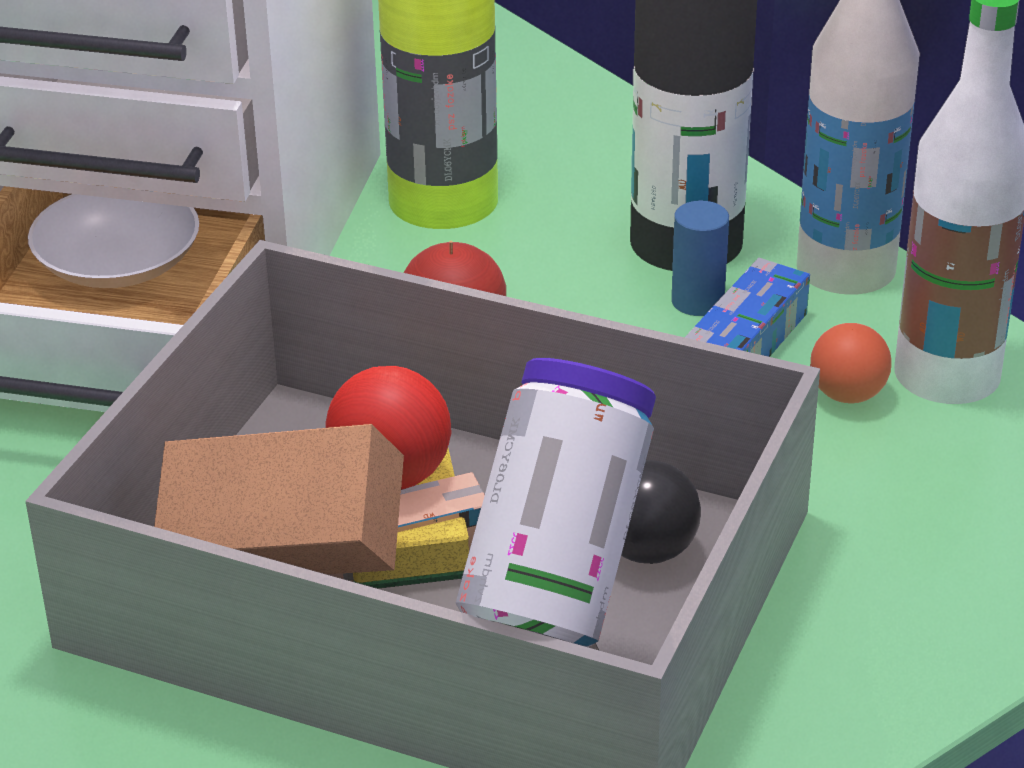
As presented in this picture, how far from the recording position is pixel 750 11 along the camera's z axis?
164.5cm

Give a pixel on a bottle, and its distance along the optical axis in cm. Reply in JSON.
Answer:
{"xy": [965, 225], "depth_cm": 153.3}

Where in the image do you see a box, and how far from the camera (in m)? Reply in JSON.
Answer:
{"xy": [288, 496], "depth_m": 1.384}

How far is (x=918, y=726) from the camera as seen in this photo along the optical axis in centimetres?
137.4

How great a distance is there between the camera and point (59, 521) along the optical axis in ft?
4.47

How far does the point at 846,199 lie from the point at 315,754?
23.57 inches

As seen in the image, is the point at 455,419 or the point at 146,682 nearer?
the point at 146,682

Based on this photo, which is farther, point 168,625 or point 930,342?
point 930,342

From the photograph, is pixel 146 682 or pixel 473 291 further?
pixel 473 291

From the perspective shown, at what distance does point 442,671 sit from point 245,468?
0.633 feet

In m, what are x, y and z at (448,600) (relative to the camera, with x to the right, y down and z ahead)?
(-0.040, 0.138, 1.462)

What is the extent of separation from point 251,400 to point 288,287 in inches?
3.40

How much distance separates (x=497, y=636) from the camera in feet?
4.17

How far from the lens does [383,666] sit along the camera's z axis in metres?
1.32

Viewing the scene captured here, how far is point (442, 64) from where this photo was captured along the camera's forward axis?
1.72 metres

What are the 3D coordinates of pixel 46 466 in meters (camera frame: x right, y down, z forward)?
(-0.320, 0.057, 1.579)

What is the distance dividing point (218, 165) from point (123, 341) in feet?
0.50

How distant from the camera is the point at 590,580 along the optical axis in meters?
1.27

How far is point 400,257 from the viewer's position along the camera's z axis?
1778 millimetres
